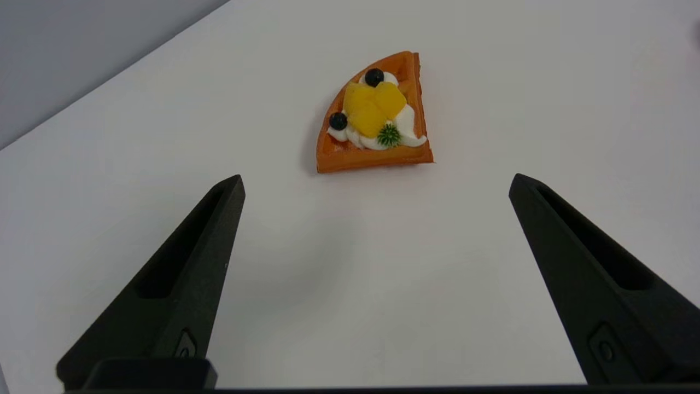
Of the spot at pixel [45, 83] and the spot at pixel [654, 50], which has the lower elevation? The spot at pixel [654, 50].
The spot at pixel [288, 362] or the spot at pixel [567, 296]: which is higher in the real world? The spot at pixel [567, 296].
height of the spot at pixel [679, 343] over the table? 19.9 cm.
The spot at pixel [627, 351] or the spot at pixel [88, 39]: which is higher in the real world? The spot at pixel [627, 351].
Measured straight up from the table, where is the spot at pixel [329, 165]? 2.8 cm.
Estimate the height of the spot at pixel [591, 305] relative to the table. 18.4 cm.
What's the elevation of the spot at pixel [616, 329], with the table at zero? 19.0 cm.
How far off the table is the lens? 27.2 cm.
